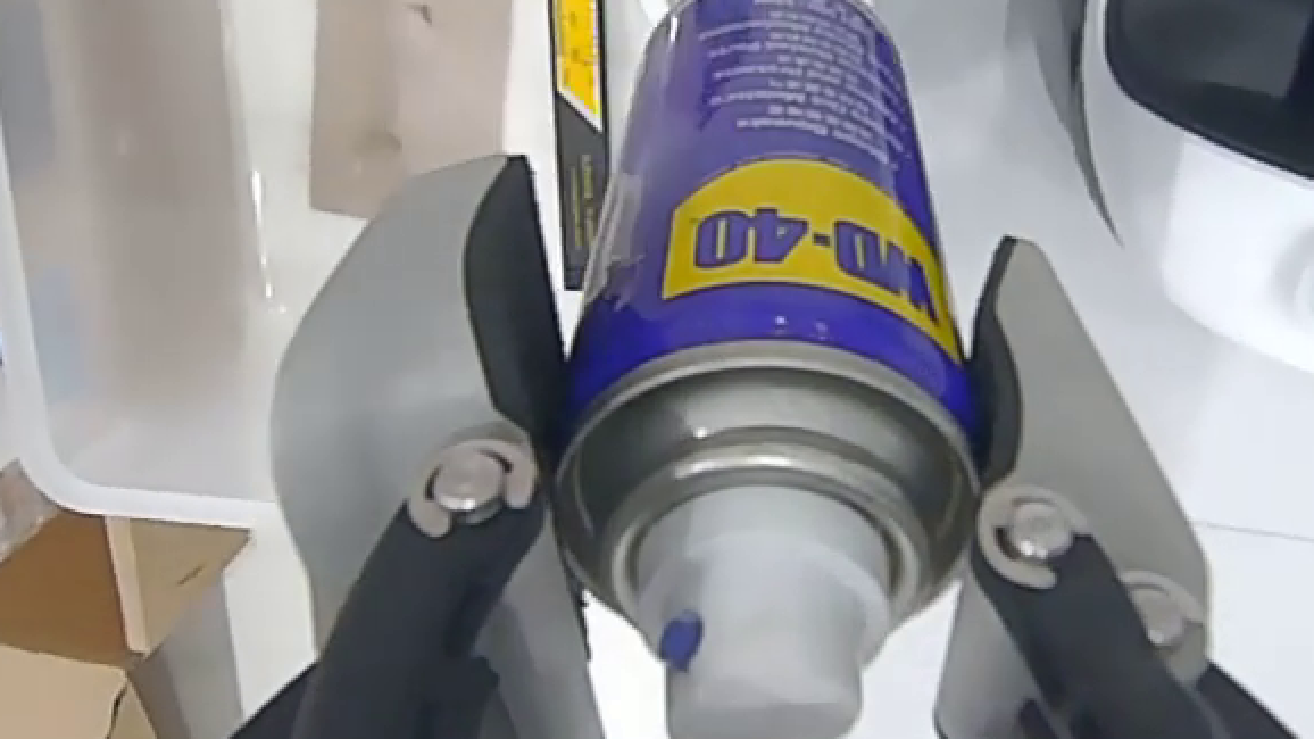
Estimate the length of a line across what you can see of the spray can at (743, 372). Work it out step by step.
True size ~ 4.1 cm
Edges: (567, 377), (967, 367)
Size in pixels = sqrt((967 - 567)**2 + (377 - 367)**2) = 400 px
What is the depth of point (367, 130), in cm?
32.9
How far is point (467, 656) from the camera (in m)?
0.083
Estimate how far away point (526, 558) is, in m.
0.091
